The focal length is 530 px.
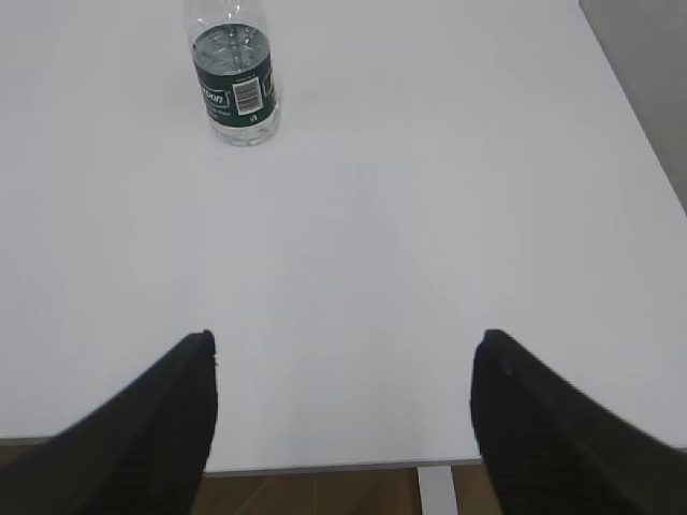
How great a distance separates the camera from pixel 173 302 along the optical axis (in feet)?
1.211

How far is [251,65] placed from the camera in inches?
15.34

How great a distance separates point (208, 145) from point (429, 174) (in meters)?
0.191

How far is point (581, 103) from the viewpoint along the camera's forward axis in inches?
19.18

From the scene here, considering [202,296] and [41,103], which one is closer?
[202,296]

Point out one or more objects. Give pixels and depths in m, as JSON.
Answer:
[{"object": "bottle", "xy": [234, 81], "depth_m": 0.392}]

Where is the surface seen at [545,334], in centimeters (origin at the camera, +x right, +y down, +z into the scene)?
(13.5, 6.5, 35.7)

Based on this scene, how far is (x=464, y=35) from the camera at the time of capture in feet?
1.786

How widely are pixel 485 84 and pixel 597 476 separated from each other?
1.567ft

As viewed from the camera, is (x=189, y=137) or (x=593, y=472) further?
(x=189, y=137)

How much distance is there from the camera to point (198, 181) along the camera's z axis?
43.4cm

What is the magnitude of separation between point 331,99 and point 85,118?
22.0 centimetres

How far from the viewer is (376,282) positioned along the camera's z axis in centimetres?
37.9

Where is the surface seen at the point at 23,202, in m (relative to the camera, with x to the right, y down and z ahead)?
(-0.254, -0.028, 0.418)

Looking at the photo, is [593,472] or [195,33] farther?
[195,33]

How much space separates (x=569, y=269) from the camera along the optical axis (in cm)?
38.6

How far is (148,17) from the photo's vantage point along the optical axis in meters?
0.553

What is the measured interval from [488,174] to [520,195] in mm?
31
